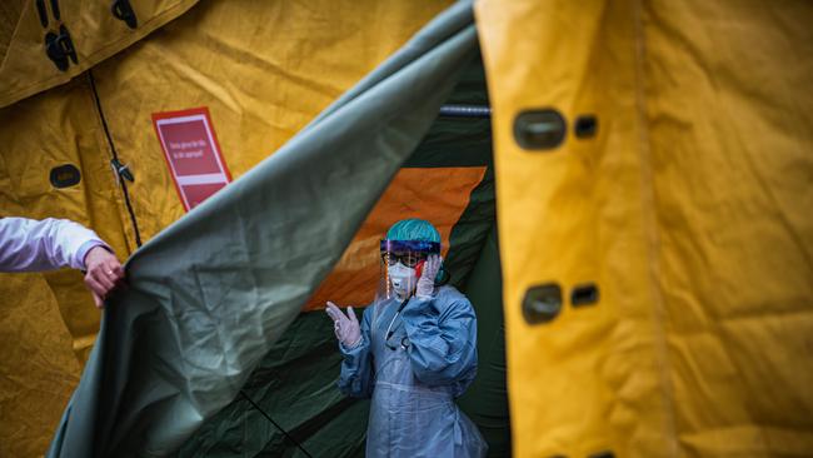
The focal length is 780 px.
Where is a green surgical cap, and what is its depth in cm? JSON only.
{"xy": [413, 230], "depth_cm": 288.8}
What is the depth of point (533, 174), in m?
1.685
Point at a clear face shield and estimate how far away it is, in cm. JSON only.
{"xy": [403, 267], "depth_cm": 284.9}
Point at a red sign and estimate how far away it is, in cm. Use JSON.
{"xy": [191, 154], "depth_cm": 264.3}
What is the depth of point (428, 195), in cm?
317.8
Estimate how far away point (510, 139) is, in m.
1.677
